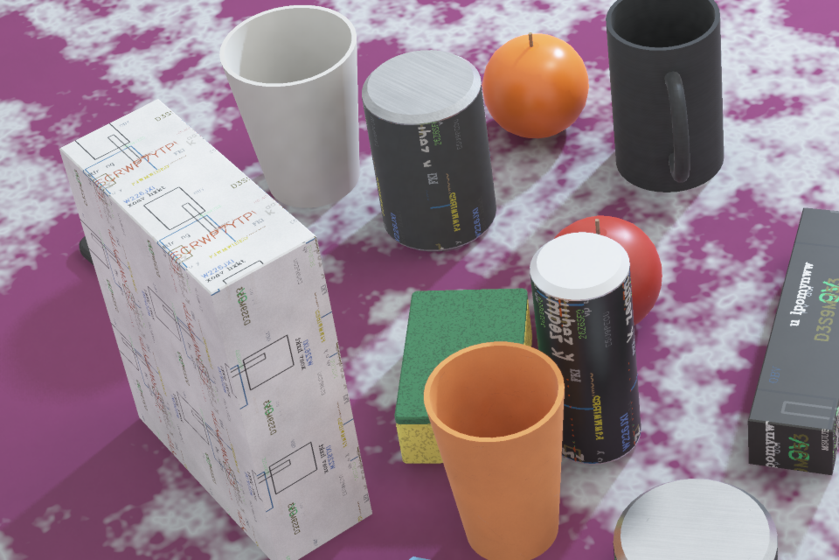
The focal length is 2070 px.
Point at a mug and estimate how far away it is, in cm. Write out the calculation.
Pixel: (666, 92)
Edges: (611, 97), (722, 94)
Span in pixels = sqrt((722 - 611)^2 + (97 - 94)^2) = 111 px
Real span: about 7.0 cm
Depth = focal length * real span / span in pixels = 2070 * 7.0 / 111 = 130.5 cm
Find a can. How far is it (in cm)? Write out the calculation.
Pixel: (589, 342)
Edges: (542, 352), (634, 345)
Span in pixels = sqrt((634 - 542)^2 + (352 - 345)^2) = 92 px
Real span: about 5.0 cm
Depth = focal length * real span / span in pixels = 2070 * 5.0 / 92 = 112.5 cm
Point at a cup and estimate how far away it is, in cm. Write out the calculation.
Pixel: (507, 468)
Edges: (440, 451), (561, 451)
Span in pixels = 561 - 440 = 121 px
Real span: about 6.4 cm
Depth = focal length * real span / span in pixels = 2070 * 6.4 / 121 = 109.5 cm
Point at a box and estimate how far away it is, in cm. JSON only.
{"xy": [222, 328], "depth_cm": 101.5}
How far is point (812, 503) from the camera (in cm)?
112.6
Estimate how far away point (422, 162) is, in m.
1.27
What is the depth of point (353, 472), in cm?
113.0
